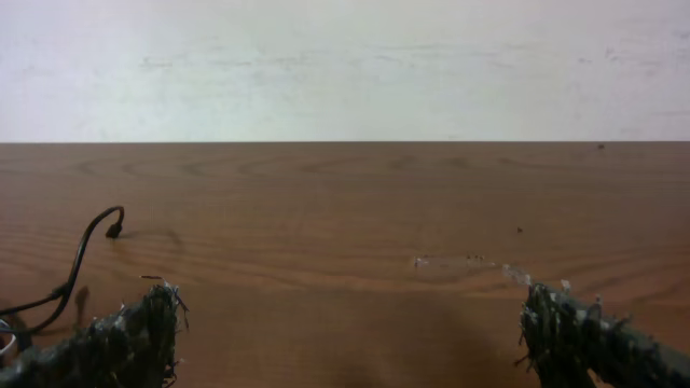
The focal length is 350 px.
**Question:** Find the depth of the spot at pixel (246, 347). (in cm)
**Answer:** Roughly 27.2 centimetres.

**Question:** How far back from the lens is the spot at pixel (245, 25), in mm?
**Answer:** Depth: 525 millimetres.

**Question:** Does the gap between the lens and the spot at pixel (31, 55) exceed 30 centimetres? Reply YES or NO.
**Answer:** YES.

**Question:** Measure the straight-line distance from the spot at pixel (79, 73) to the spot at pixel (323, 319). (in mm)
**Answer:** About 624 millimetres, straight-line.

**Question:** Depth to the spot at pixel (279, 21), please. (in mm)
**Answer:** 516 millimetres from the camera.

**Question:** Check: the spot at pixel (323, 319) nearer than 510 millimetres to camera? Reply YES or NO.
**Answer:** YES.

